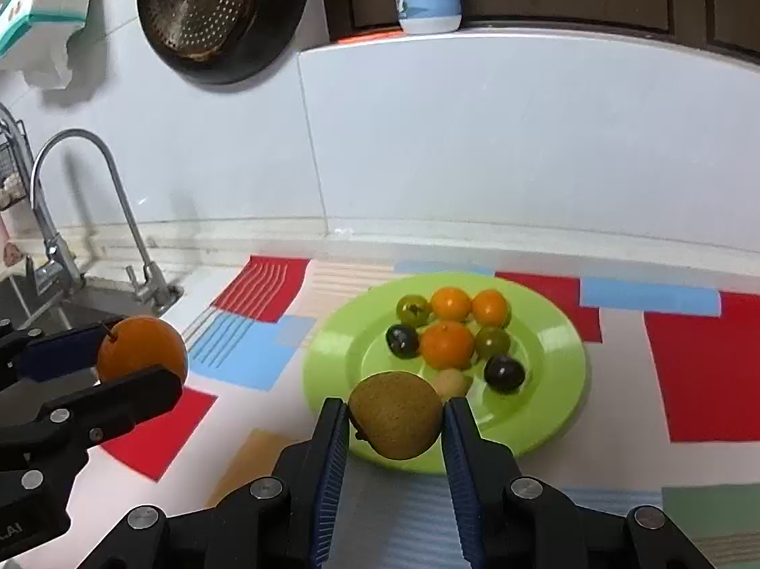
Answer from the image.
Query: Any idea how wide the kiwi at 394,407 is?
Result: 0.024 meters
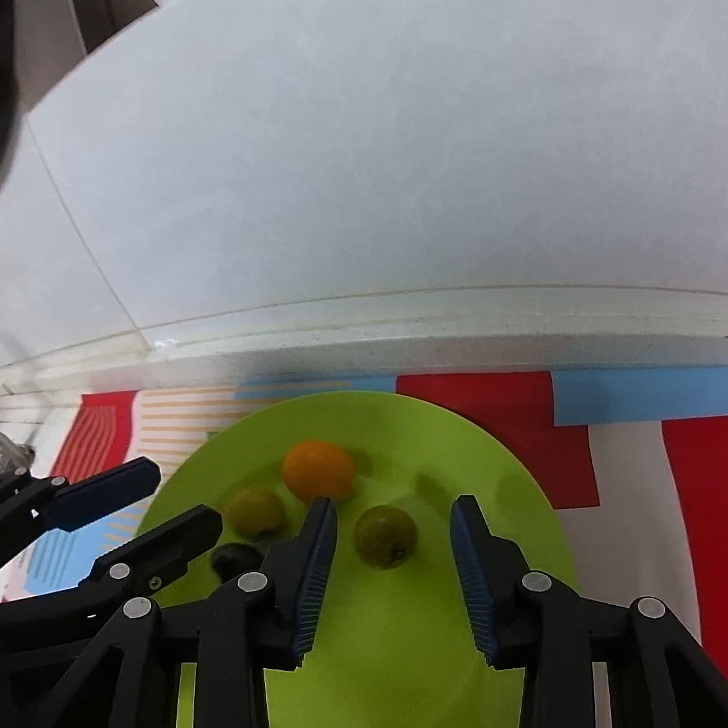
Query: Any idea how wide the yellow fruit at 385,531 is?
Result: 0.027 meters
